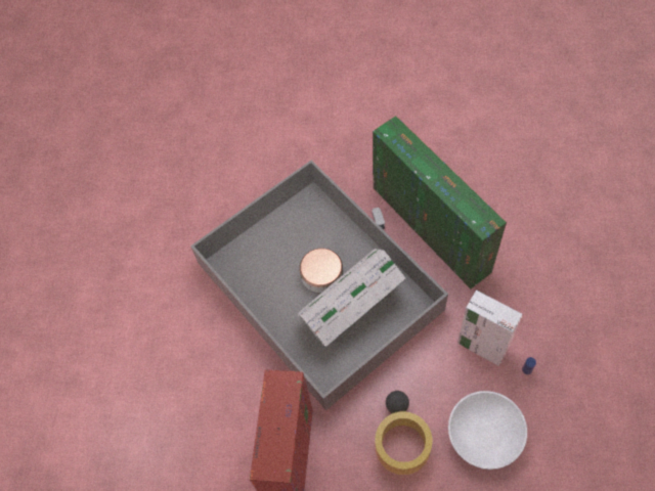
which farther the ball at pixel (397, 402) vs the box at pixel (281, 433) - The ball.
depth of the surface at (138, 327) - 153 centimetres.
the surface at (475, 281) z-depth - 151 centimetres.
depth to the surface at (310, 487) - 137 centimetres.
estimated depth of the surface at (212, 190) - 167 centimetres.
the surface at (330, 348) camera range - 148 centimetres.
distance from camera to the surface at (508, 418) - 139 centimetres.
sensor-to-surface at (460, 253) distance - 146 centimetres.
